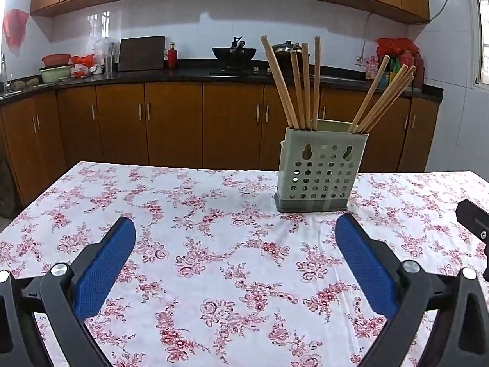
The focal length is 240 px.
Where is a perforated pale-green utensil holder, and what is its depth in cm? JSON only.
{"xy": [319, 163], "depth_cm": 34.5}
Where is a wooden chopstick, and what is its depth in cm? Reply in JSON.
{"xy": [278, 78], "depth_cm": 27.9}
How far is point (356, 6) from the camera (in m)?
1.644
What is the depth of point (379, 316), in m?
0.178
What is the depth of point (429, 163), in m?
1.603
